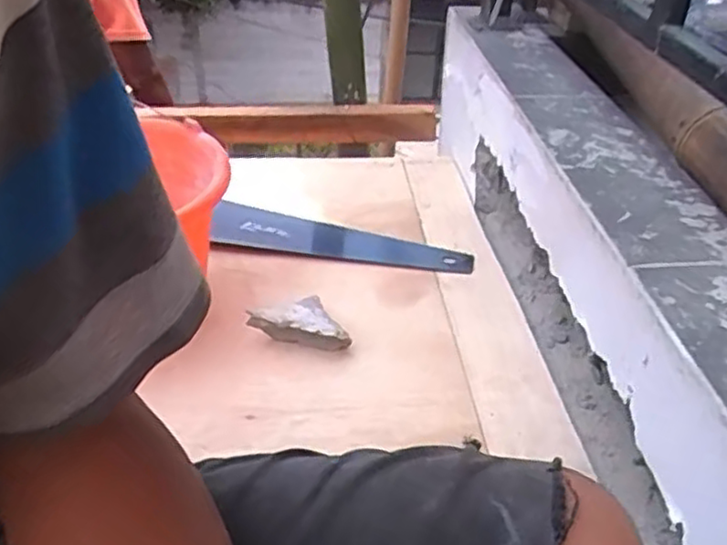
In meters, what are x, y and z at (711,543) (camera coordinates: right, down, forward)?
(0.201, 0.156, 0.387)

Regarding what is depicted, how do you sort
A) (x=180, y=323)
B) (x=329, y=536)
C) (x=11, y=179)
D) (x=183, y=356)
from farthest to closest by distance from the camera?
(x=183, y=356), (x=329, y=536), (x=180, y=323), (x=11, y=179)

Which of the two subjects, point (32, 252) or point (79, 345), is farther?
point (79, 345)

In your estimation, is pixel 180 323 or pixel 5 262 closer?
pixel 5 262

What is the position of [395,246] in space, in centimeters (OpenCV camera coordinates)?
(4.1, -3.2, 85.8)

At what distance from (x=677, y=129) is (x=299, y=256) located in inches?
17.01

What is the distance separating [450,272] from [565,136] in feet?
0.706

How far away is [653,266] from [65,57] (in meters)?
0.407

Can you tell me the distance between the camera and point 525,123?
2.308 feet

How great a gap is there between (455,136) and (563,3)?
228 mm

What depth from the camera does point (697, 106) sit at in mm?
588

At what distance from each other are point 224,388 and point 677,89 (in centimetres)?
49.6

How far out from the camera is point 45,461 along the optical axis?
326mm

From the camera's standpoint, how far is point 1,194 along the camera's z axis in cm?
23.0

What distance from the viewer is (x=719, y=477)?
0.379m

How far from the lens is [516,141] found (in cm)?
73.4

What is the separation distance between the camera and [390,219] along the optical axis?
0.905 meters

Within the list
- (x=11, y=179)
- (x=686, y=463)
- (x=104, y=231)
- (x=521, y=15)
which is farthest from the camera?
(x=521, y=15)

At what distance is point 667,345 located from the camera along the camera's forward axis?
0.430 meters

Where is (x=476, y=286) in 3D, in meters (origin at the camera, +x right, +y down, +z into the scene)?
(0.129, 0.016, 0.786)

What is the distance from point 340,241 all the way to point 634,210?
0.404 m

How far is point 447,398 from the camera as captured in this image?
64.1 centimetres

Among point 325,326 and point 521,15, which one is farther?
point 521,15
